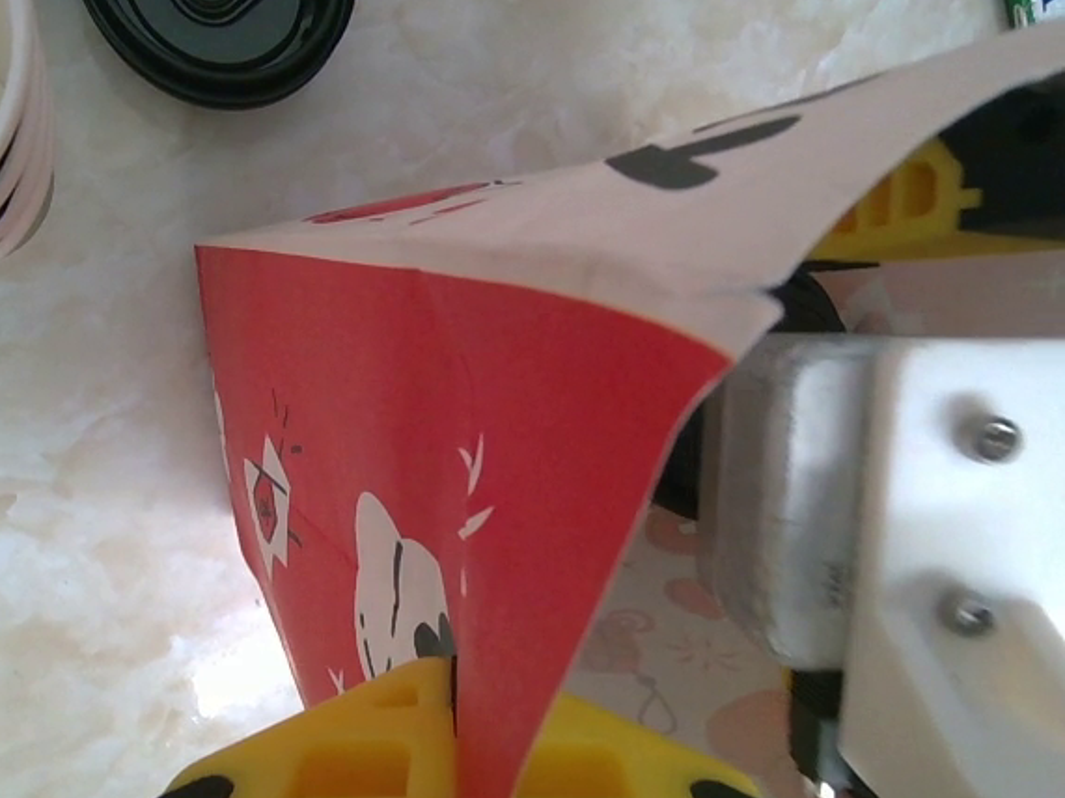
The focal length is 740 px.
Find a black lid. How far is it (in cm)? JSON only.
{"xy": [217, 43], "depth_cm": 25.3}
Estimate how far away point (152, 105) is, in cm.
26.3
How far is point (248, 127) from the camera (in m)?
0.277
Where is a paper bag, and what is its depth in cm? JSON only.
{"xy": [461, 371], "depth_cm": 7.4}
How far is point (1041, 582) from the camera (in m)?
0.082
